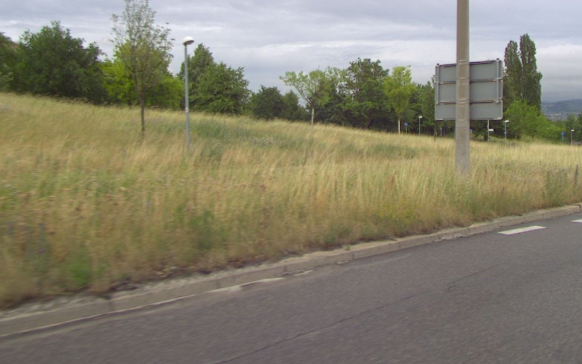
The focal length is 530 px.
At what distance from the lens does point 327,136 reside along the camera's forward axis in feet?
99.7

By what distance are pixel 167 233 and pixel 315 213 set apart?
2519 mm

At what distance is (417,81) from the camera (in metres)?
41.1

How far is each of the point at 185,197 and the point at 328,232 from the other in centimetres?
250

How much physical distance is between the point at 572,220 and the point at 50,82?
5038 cm

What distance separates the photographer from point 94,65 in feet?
184

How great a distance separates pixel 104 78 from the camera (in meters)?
58.6

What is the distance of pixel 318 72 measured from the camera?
30100 mm

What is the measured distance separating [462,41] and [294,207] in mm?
8496

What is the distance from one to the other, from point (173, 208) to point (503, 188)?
7.52 meters

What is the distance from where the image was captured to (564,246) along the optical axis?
27.0 feet

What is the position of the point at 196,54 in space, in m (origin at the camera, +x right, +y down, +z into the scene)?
(-13.09, -16.97, 72.14)

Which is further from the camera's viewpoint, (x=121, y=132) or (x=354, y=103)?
(x=354, y=103)

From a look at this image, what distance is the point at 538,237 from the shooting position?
925cm

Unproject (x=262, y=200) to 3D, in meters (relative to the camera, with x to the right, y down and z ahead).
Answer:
(-0.45, 0.27, 8.26)

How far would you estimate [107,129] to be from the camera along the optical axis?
21.9 meters

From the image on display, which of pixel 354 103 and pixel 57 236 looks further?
pixel 354 103

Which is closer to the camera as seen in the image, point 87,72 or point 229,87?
point 229,87

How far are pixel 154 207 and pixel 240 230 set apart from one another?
112 centimetres

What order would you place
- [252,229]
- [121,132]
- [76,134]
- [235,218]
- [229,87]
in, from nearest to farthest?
1. [252,229]
2. [235,218]
3. [76,134]
4. [121,132]
5. [229,87]

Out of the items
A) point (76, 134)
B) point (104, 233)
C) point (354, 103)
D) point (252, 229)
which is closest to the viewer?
point (104, 233)

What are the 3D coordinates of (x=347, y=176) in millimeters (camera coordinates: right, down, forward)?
(1255, -135, 11820)

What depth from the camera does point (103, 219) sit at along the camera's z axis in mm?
6318
